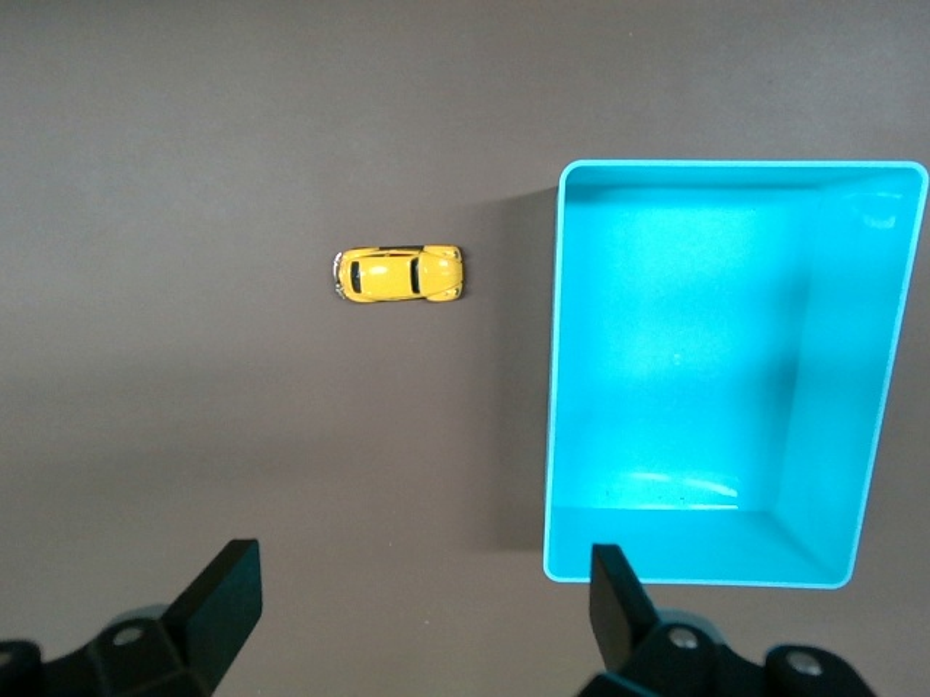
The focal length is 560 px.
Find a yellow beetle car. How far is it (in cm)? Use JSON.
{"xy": [369, 275], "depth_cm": 46.6}
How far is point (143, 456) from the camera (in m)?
0.548
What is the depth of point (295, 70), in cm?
46.1
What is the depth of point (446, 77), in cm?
45.8
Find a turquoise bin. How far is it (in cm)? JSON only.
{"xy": [731, 294], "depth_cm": 48.8}
